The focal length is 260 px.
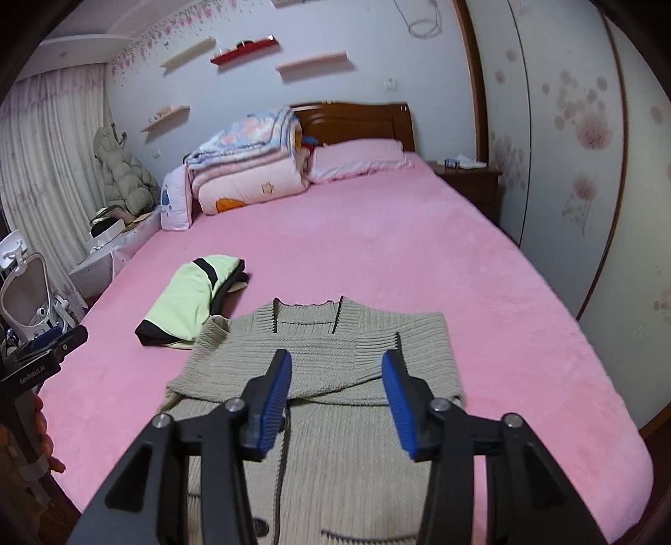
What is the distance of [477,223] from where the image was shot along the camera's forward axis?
72.0 centimetres

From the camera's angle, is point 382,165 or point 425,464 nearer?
point 425,464

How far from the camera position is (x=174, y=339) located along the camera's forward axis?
0.508 meters

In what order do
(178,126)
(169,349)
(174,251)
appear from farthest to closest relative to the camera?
1. (178,126)
2. (174,251)
3. (169,349)

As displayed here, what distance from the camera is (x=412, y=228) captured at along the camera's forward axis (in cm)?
76.2

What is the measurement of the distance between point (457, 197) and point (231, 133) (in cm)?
120.5

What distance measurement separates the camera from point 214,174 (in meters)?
1.186

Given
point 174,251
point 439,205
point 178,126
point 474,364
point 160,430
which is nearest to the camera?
point 160,430

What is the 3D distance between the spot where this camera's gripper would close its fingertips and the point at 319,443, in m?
0.243

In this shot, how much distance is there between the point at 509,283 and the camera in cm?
48.2

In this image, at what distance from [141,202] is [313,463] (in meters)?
2.012

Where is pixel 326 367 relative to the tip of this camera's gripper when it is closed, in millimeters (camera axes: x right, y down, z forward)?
(-19, 90, 277)

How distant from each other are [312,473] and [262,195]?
127.5cm

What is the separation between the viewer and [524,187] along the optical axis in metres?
1.193

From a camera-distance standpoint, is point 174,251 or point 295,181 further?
point 295,181

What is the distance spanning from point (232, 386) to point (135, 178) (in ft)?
6.305

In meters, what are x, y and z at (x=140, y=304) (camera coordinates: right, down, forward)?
(-0.694, 0.050, 0.709)

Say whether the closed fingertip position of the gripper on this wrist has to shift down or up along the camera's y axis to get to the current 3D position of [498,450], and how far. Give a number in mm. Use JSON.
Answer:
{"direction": "down", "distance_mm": 19}

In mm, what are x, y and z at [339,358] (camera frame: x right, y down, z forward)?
(5, 114, 415)

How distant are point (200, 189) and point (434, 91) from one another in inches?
68.79

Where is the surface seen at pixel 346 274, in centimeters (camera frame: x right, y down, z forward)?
(2.2, -3.8, 62.5)

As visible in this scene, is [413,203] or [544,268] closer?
[413,203]

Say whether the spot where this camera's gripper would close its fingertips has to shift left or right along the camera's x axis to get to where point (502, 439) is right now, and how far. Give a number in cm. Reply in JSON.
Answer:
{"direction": "right", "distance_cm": 5.5}

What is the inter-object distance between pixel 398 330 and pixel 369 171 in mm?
1186

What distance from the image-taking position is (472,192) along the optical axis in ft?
4.677

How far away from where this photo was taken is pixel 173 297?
1.933 feet

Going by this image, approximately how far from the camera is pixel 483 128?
145.0cm
